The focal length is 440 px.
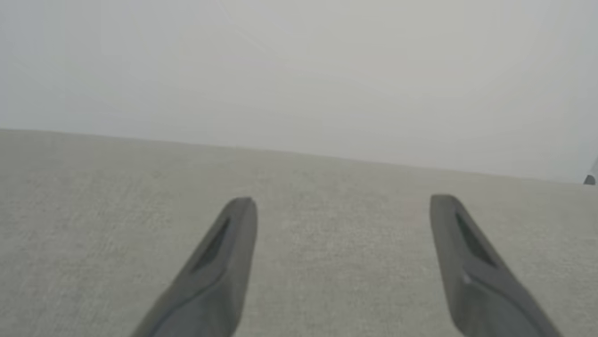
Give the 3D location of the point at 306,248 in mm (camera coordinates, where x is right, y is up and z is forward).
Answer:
(5, -53, 299)

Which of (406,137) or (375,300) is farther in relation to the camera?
(406,137)

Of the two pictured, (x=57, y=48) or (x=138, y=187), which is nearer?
(x=138, y=187)

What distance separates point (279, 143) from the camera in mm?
611

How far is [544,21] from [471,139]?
19.2 centimetres

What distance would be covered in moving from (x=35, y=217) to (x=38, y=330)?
10.1cm

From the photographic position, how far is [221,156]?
0.399 meters

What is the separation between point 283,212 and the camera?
0.333m

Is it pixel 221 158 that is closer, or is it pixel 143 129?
pixel 221 158

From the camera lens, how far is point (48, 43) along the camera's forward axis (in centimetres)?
52.3

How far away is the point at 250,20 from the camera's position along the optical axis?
1.698 ft

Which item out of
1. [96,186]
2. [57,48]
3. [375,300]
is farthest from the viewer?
[57,48]

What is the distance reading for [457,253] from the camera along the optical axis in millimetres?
83

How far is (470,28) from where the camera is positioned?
0.539 meters

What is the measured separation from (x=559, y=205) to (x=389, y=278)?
209 mm

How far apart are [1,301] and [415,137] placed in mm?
512

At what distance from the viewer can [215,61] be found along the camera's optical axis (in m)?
0.543

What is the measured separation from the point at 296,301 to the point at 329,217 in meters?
0.087

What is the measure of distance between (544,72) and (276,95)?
0.377 meters

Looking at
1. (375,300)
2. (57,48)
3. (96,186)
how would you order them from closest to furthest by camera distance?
1. (375,300)
2. (96,186)
3. (57,48)

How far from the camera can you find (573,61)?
57.5cm

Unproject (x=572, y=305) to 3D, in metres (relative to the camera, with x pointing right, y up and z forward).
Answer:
(0.177, -0.090, 0.275)

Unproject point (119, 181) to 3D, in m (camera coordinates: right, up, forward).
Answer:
(-0.136, -0.009, 0.355)
